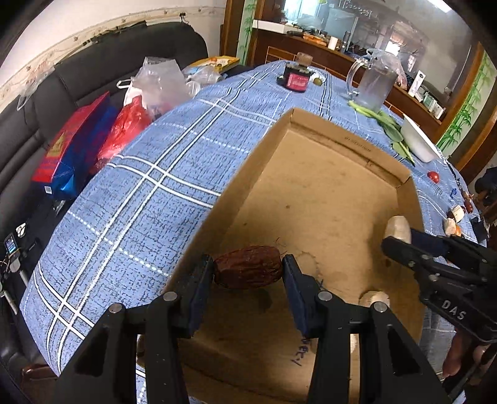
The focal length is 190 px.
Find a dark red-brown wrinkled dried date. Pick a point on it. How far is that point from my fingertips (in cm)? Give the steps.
Where the fingertips would meet: pixel (247, 258), depth ≈ 13.1 cm
Dark red-brown wrinkled dried date: pixel (252, 267), depth ≈ 10.4 cm
Forward = object depth − fingertip depth = 10.4 − 13.1 = -2.7 cm
Right of the fingertips ≈ 0.3 cm
Down from the fingertips ≈ -0.2 cm
Straight-line distance = √(forward² + right² + down²) = √((-2.7)² + 0.3² + (-0.2)²) = 2.7 cm
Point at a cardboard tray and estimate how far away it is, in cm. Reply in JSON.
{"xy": [314, 192], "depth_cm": 19.4}
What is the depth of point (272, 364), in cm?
10.4
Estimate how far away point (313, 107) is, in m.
0.312
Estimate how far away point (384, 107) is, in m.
0.431
